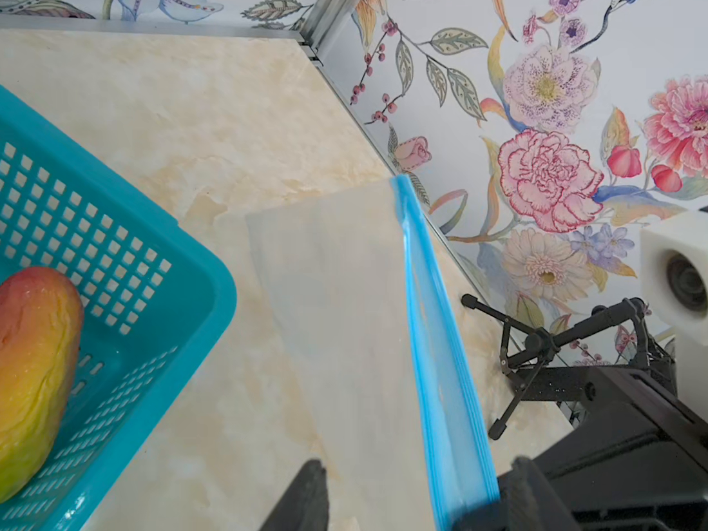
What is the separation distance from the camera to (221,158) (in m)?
0.483

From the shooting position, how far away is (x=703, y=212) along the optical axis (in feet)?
0.408

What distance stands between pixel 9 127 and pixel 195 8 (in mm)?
374

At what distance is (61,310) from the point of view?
292mm

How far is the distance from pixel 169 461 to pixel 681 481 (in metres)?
0.316

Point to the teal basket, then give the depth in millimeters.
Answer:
(210, 278), 291 millimeters

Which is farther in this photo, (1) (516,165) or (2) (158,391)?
(1) (516,165)

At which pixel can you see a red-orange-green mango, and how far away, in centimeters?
(9, 383), 26.4 centimeters

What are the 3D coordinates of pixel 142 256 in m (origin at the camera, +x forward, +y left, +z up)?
(0.302, 0.131, 0.006)

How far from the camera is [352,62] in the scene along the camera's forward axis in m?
0.721

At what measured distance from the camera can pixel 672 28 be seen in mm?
433

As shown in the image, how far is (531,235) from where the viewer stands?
62.6 centimetres

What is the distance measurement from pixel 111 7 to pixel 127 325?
368 millimetres

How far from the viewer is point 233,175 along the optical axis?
1.579 feet

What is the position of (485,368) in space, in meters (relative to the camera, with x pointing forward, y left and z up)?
(0.549, -0.173, -0.124)

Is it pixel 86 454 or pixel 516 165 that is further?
pixel 516 165

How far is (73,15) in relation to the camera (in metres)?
0.493

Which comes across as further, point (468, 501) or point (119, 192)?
point (119, 192)

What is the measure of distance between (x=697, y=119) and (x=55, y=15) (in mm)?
708
